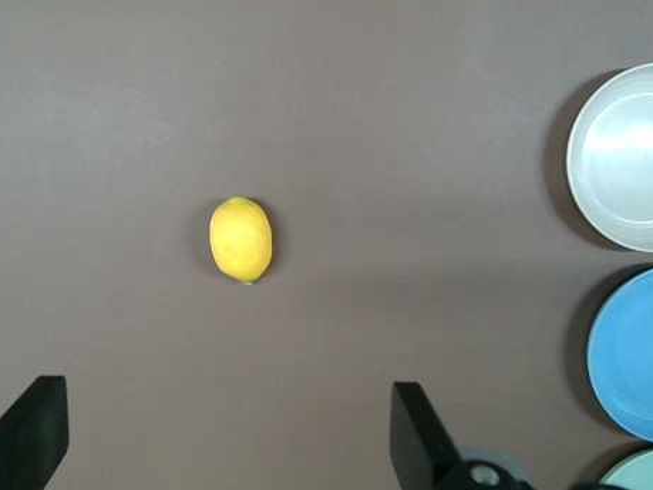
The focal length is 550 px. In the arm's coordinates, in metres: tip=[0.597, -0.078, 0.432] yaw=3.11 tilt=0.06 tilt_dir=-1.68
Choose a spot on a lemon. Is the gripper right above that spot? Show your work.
Lemon: pixel (239, 225)
Spot straight below the gripper: (253, 251)
Offset right in the image ≈ -0.014 m
Offset up in the image ≈ 0.026 m
Image right, in the arm's axes = (cos(yaw), sin(yaw)) = (cos(3.11), sin(3.11)) = (-1.000, 0.032)
Image up, in the arm's axes = (-sin(yaw), cos(yaw)) = (-0.032, -1.000)
Move = offset right · image right + offset up · image up = -0.014 · (-1.000, 0.032) + 0.026 · (-0.032, -1.000) = (0.013, -0.026) m
Goal = tip + move = (0.597, -0.078) + (0.013, -0.026) = (0.610, -0.104) m
Length of the move = √(0.013² + (-0.026)²) = 0.029 m
Lined up (within 0.02 m)? 0.029 ≥ 0.02, so no
